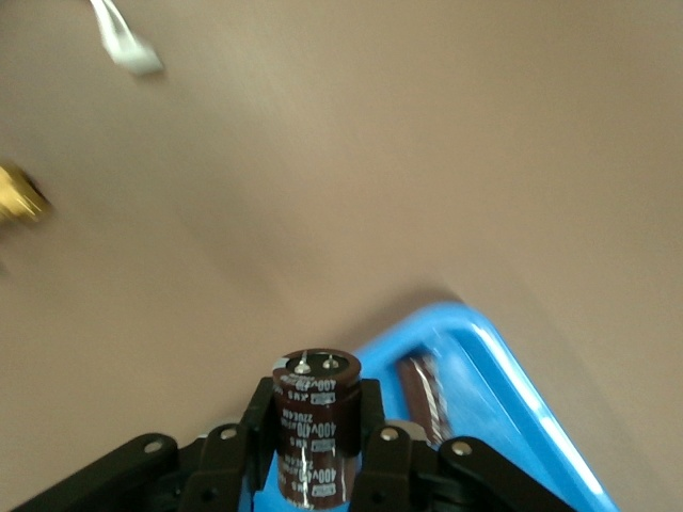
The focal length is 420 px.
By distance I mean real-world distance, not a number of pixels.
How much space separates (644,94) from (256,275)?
313 millimetres

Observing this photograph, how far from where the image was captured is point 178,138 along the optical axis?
315 millimetres

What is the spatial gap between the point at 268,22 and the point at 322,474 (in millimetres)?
309

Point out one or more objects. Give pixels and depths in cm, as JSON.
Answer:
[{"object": "upright dark brown capacitor", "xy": [316, 426], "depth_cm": 13.0}]

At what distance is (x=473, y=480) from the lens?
0.097m

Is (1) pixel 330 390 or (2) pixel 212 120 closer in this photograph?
(1) pixel 330 390

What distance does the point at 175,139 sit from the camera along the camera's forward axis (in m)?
0.315

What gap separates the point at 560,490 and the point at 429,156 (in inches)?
10.33

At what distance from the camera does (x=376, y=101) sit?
307 millimetres

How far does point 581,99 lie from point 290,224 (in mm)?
232

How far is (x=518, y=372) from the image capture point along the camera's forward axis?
27.4 cm

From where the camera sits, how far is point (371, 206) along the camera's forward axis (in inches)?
12.16

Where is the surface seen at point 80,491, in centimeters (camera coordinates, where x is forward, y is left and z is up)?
(9.3, 6.0, -5.2)

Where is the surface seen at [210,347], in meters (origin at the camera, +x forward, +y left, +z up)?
(0.317, 0.103, -0.067)

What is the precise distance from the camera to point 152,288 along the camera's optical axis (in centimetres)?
31.9

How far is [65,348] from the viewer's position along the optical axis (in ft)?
1.061

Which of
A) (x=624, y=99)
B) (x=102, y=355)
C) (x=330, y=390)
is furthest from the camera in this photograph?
(x=102, y=355)
